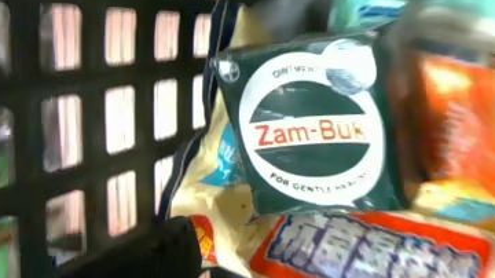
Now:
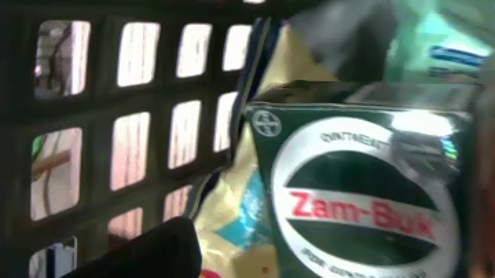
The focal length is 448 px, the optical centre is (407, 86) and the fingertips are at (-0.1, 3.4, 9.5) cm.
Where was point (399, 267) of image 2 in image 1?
[345, 172]
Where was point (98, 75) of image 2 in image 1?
[89, 51]
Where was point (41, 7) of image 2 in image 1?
out of view
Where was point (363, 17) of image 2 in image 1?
[309, 0]
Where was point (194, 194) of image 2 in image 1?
[179, 160]
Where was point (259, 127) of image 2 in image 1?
[224, 75]
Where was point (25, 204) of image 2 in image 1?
[40, 155]
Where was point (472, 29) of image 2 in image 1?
out of view
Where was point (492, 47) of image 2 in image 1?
[408, 0]
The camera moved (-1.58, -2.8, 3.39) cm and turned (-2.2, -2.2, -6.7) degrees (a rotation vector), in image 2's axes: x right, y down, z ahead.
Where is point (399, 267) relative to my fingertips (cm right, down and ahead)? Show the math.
Match in image 1: (345, 172)
Lens distortion: small
Without the rotation = (345, 172) rotated by (2.2, 2.2, 6.7) degrees = (354, 147)
Shift in y = 147 - 267 = -120 px
Pixels from centre = 147 - 86 = 61 px
Depth = (focal length × move down - pixels from centre × move ahead) / shift = (448 × (-2.8) - 61 × 3.39) / (-120) = (-1254.4 - 206.79) / (-120) = -1461.19 / (-120) = 12.2 cm
Right of the camera = (x - centre x) × depth / focal length = (399 - 407) × 12.2 / 448 = -0.2 cm
Down from the camera = (y - centre y) × depth / focal length = (267 - 86) × 12.2 / 448 = 4.9 cm
From the fingertips = (right, down, depth) - fingertips = (-0.2, 4.9, 12.2) - (-0.1, 3.4, 9.5) = (-0.1, 1.5, 2.7) cm
Between the fingers? no
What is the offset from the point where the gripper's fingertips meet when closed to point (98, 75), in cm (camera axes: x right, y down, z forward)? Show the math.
Match in image 1: (89, 51)
Lens distortion: small
Without the rotation = (89, 51) rotated by (2.2, 2.2, 6.7) degrees = (120, 0)
Shift in y = 0 - 75 = -75 px
Pixels from centre = 0 - 86 = -86 px
Depth = (focal length × move down - pixels from centre × move ahead) / shift = (448 × (-2.8) - (-86) × 3.39) / (-75) = (-1254.4 - (-291.54)) / (-75) = -962.86 / (-75) = 12.8 cm
Right of the camera ≈ -9.0 cm
Down from the camera ≈ -0.3 cm
From the fingertips = (right, down, depth) - fingertips = (-9.0, -0.3, 12.8) - (-0.1, 3.4, 9.5) = (-8.9, -3.7, 3.3) cm
Between the fingers? no
